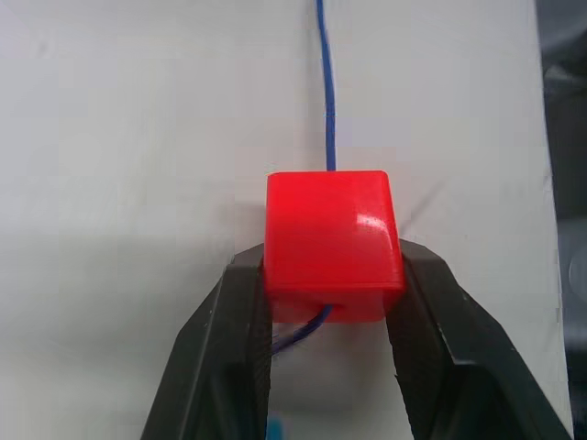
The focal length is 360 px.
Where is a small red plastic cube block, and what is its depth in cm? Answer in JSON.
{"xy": [333, 252], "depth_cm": 7.8}
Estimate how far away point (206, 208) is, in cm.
11.4
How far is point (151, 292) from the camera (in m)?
0.11
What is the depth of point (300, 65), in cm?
12.5
